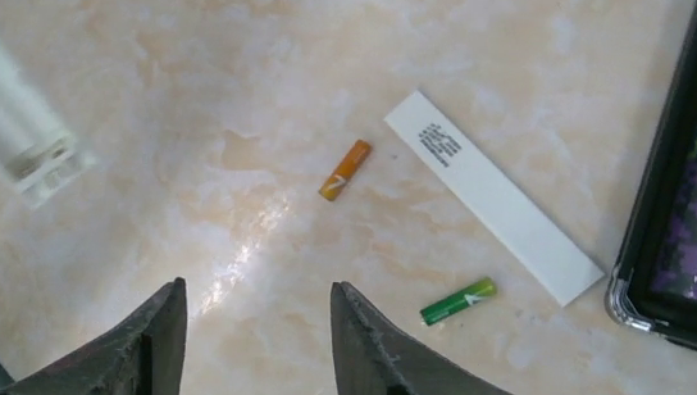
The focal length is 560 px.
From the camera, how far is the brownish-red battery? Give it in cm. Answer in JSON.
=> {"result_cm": 35.5}
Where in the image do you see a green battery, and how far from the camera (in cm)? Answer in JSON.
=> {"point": [458, 302], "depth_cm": 31.9}
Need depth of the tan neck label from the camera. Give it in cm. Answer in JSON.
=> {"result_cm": null}
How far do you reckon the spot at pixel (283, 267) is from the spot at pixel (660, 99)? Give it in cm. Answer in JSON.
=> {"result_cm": 23.5}
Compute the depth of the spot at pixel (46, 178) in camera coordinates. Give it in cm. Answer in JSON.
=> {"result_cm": 18.2}
